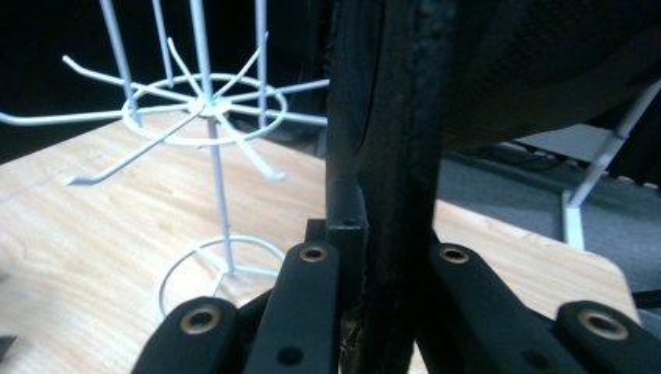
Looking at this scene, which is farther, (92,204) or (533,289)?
(92,204)

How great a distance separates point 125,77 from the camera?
176 mm

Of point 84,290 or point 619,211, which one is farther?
point 619,211

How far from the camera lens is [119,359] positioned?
0.280 metres

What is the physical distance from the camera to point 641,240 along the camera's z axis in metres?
1.442

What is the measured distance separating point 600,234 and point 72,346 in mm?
1814

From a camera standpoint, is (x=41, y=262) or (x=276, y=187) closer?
(x=41, y=262)

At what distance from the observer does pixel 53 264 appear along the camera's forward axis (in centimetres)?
34.7

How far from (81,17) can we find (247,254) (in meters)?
0.881

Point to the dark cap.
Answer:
(390, 156)

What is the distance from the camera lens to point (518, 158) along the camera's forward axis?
1.953m

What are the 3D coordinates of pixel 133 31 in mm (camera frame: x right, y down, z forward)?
(-586, -461, 1002)

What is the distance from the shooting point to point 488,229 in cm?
46.7

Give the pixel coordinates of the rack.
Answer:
(206, 100)

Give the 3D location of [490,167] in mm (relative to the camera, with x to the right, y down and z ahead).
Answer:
(876, -104, 1846)

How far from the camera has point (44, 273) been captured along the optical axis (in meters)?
0.338

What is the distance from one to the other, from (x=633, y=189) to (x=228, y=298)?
2253 mm

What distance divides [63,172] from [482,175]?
174.6 cm

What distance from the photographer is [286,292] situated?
0.204 ft
